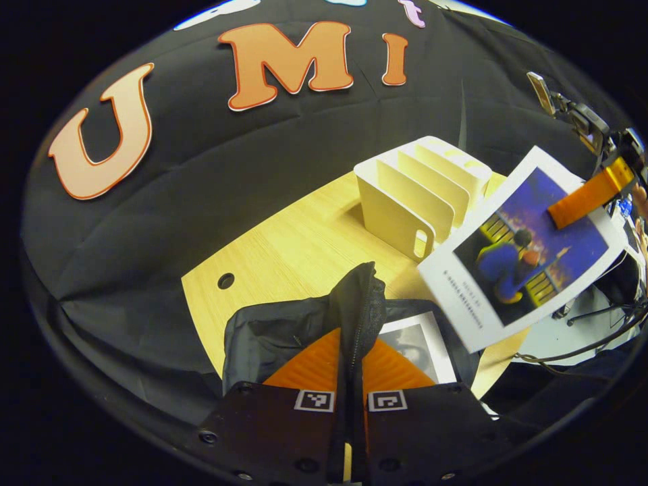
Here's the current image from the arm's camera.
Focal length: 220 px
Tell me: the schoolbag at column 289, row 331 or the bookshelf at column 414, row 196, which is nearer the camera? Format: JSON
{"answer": "schoolbag"}
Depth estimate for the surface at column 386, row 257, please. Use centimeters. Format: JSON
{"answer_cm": 49.3}
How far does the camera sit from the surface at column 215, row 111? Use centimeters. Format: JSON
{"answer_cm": 35.0}
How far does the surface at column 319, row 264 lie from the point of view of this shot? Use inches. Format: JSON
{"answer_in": 20.4}
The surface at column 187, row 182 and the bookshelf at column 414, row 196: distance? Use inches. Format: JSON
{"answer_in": 21.3}
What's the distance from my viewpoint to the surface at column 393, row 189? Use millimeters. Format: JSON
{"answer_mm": 495}
